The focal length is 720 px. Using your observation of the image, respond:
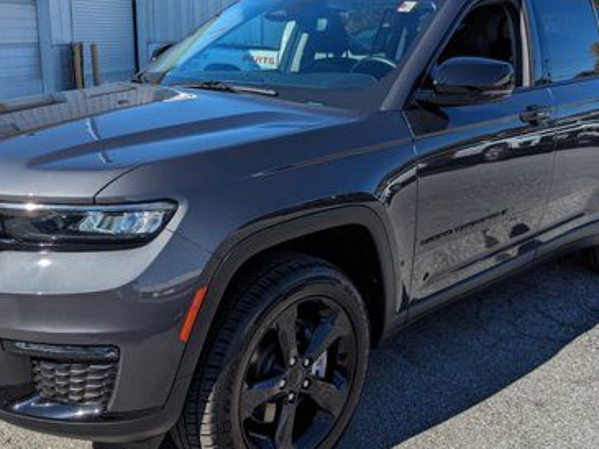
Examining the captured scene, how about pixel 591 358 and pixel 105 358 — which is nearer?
pixel 105 358

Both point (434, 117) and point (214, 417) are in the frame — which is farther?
point (434, 117)

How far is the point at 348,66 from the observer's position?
9.93 feet

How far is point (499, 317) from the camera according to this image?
410 cm

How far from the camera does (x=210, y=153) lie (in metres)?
2.18

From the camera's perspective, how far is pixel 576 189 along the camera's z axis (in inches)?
154

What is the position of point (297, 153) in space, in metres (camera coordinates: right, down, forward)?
(-0.01, -0.24, 2.37)

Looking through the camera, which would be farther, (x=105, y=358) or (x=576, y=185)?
(x=576, y=185)

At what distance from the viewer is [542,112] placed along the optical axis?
3.50 metres

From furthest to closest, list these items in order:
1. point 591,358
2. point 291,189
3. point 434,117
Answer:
point 591,358 > point 434,117 > point 291,189

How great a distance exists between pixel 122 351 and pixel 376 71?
5.17ft

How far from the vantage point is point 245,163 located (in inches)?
87.3

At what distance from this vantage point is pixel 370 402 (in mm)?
3154

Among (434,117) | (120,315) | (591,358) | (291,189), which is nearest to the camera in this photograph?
(120,315)

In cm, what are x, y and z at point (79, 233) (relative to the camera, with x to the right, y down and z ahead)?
(-61, 2, 199)

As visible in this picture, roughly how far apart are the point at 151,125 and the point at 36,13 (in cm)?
1091

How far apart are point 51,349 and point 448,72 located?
1744mm

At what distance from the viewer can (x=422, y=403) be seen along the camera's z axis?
10.3ft

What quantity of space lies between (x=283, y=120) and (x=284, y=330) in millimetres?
732

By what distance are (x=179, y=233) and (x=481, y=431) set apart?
1.64 metres

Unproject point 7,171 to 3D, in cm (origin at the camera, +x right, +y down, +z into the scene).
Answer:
(-84, -15, 205)

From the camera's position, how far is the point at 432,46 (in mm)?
2949

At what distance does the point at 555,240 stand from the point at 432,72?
56.6 inches
